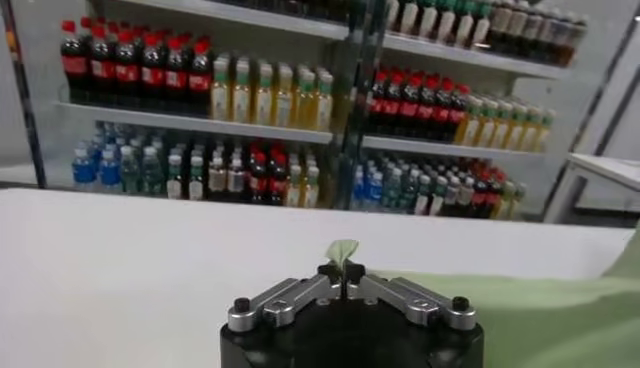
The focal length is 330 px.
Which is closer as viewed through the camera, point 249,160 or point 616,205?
point 249,160

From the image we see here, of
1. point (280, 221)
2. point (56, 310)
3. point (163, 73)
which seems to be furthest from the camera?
point (163, 73)

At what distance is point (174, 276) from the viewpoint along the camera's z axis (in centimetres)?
33.6

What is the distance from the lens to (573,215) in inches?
104.76

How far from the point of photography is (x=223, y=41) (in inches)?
52.35

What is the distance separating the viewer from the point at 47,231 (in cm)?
35.9

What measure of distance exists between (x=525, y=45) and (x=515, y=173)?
2.211ft

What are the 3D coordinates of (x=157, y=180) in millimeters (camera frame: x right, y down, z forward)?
(-589, -32, 1189)

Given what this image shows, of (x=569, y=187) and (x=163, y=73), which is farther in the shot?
(x=569, y=187)

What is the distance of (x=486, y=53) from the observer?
126.0 centimetres

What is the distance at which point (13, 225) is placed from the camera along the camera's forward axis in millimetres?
357

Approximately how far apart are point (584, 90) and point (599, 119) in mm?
1304

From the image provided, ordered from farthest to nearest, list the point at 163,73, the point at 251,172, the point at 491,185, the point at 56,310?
the point at 491,185
the point at 251,172
the point at 163,73
the point at 56,310

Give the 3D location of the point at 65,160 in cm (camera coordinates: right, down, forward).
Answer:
(-88.7, -10.1, 113.7)

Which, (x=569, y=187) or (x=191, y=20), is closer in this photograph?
(x=191, y=20)

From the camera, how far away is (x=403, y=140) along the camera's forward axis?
1.303 metres

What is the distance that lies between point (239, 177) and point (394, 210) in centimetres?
67.1

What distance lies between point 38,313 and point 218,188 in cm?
98.5

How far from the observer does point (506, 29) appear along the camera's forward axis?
49.61 inches

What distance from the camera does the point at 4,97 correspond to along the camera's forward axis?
4.995ft

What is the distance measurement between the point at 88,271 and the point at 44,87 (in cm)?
100.3

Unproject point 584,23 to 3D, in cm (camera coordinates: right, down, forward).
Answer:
(105.7, -66.3, 130.8)

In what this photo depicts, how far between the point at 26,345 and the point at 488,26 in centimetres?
150.9
